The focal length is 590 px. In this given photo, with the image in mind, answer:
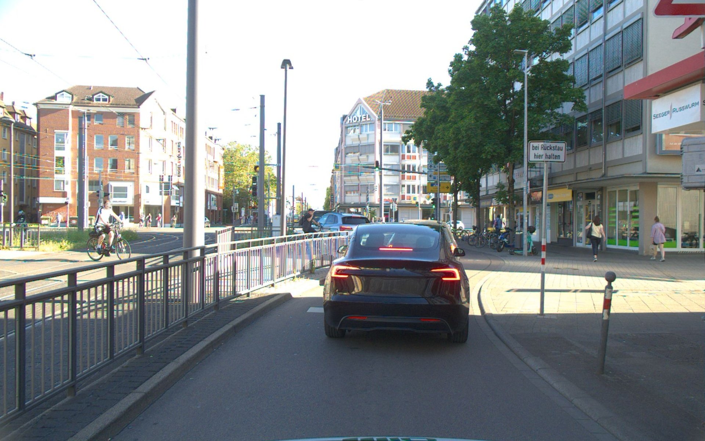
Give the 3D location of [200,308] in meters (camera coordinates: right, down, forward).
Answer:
(-2.13, 1.18, 8.01)

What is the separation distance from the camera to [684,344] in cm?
715

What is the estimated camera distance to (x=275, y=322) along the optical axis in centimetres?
863

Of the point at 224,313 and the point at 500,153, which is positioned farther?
the point at 500,153

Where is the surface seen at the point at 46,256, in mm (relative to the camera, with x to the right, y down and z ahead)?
(-10737, 1292, 20407)

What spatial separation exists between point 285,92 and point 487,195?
32.8 metres

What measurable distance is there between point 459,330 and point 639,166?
22690 mm

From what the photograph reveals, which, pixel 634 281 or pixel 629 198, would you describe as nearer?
pixel 634 281

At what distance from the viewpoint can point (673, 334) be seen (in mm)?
7739

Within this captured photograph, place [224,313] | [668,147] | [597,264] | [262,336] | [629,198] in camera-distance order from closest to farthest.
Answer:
[262,336], [224,313], [597,264], [668,147], [629,198]

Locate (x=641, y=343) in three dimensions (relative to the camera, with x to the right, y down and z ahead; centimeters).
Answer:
(345, 146, 722)

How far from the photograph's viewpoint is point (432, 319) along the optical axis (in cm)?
677

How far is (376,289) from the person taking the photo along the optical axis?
6.85 metres

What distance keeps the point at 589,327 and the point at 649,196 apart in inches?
777

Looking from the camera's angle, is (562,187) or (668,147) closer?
(668,147)

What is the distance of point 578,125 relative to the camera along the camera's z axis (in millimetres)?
32678

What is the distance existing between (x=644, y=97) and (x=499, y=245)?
2011cm

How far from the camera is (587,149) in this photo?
3162 centimetres

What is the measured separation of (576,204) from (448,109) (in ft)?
28.8

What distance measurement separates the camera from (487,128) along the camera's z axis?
1324 inches

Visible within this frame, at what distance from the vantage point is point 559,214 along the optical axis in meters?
36.4

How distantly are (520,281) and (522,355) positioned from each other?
7.91 metres

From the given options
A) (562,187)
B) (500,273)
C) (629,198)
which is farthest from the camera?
(562,187)
